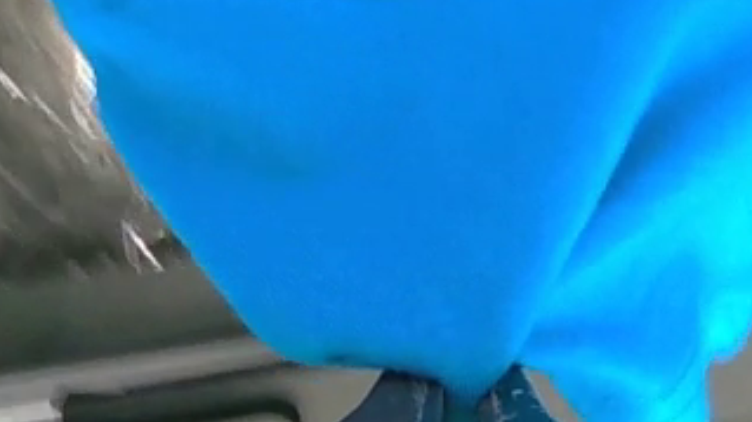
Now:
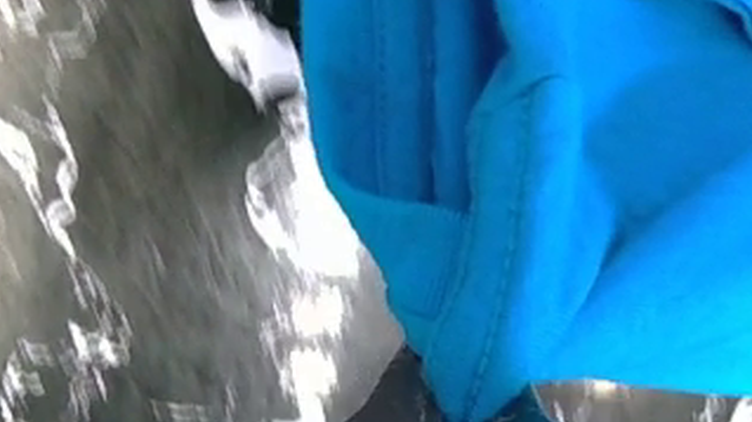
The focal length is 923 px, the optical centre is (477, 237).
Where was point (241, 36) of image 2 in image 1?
out of view
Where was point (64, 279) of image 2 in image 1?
out of view
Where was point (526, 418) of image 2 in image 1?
on the gripper
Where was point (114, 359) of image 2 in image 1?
out of view
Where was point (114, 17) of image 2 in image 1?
out of view
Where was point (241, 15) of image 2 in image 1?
out of view
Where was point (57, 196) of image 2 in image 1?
out of view
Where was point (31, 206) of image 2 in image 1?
out of view
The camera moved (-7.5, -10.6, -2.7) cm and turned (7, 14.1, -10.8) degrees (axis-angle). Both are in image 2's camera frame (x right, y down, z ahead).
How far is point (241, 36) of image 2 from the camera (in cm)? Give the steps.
Match in image 1: out of view, so can't triangulate
Depth: about 20.7 cm
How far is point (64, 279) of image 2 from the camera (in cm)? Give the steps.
Match in image 1: out of view, so can't triangulate
Depth: about 21.3 cm
